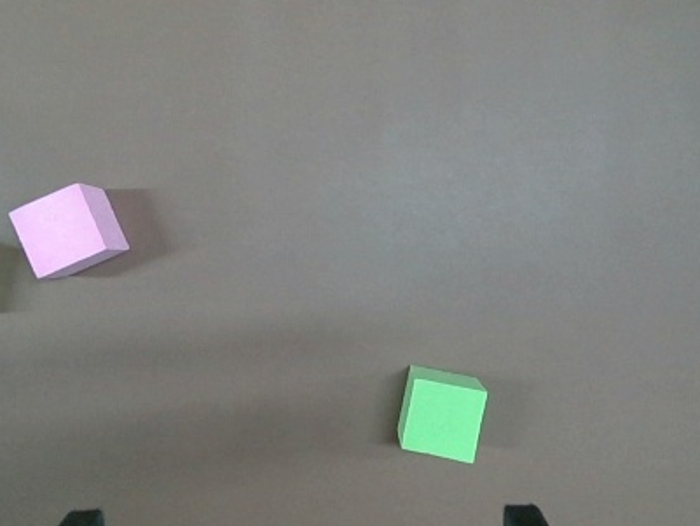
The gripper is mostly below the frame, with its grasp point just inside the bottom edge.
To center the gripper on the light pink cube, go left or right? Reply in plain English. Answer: Left!
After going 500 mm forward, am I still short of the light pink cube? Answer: No
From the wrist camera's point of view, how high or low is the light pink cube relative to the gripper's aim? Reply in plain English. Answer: Move 46 mm up.
